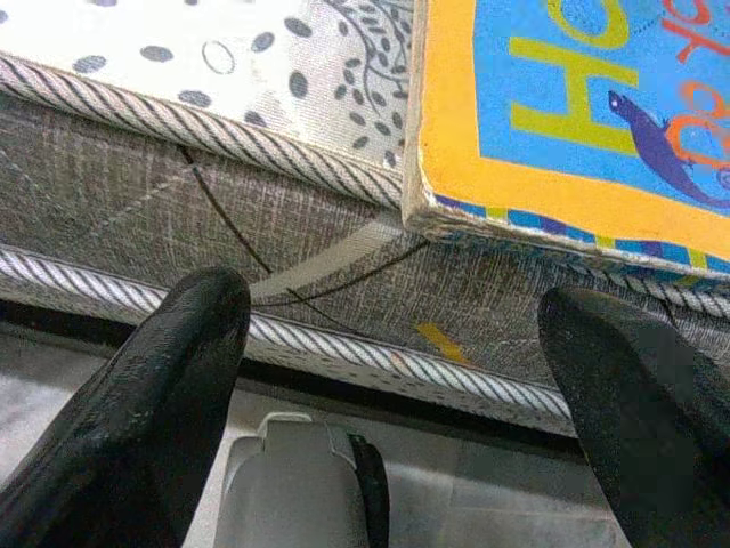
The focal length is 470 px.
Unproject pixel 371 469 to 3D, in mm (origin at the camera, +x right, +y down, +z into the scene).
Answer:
(2, 103, 243)

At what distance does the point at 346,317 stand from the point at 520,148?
82mm

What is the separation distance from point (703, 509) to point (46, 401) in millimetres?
565

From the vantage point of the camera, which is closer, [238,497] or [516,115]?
[516,115]

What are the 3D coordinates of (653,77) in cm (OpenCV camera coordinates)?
(8.9, -6.1, 14.4)

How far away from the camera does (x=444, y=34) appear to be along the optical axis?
0.134 metres

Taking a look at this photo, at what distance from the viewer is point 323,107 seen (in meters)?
0.124

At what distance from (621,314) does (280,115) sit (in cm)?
9.2

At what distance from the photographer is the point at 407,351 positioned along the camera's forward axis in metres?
0.181

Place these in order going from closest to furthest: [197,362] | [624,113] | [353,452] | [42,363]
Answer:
[197,362]
[624,113]
[353,452]
[42,363]

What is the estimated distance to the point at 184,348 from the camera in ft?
0.223

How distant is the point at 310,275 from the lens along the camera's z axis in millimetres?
150

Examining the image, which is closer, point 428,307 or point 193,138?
point 193,138

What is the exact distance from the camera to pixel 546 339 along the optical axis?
0.101 meters

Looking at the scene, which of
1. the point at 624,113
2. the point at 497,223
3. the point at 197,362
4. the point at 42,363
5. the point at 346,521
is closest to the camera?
the point at 197,362

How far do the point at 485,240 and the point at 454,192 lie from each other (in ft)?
0.048

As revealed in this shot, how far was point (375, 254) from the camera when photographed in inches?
5.44

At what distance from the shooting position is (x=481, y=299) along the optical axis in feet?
0.483

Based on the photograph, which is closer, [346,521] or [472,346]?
[472,346]

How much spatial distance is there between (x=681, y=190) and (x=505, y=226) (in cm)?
5.8

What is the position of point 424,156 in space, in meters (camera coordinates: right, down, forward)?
(0.015, -0.030, 0.118)

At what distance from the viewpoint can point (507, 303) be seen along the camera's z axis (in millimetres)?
147

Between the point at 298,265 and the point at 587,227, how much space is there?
0.084 m
